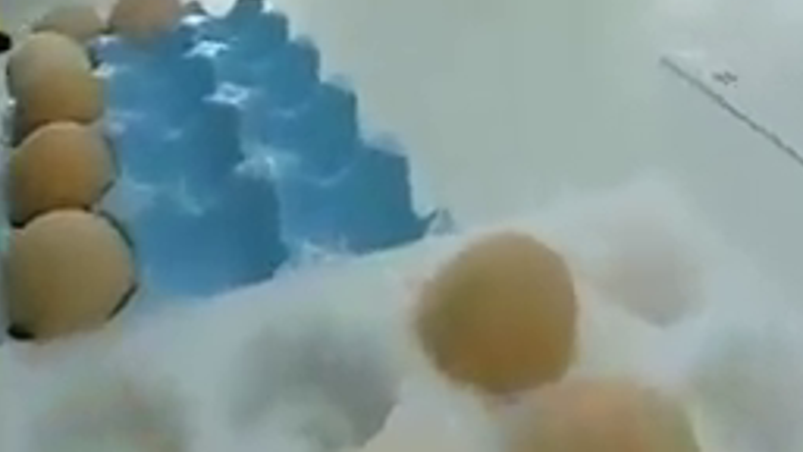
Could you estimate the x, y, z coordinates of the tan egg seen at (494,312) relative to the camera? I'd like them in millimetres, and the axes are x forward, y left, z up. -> (156, -26, -22)
